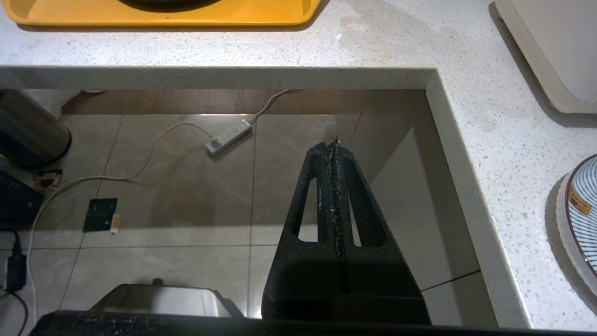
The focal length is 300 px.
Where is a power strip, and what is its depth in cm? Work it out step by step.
Pixel: (241, 129)
Endpoints: (208, 150), (248, 123)
Size in the image = √((248 − 208)² + (150 − 123)²) = 48 px
Physical size ≈ 21.0 cm
Depth = focal length × physical size ÷ size in the image = 300 × 21.0 ÷ 48 = 131.2 cm
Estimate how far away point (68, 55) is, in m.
0.352
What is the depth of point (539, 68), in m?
0.338
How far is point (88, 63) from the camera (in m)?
0.348
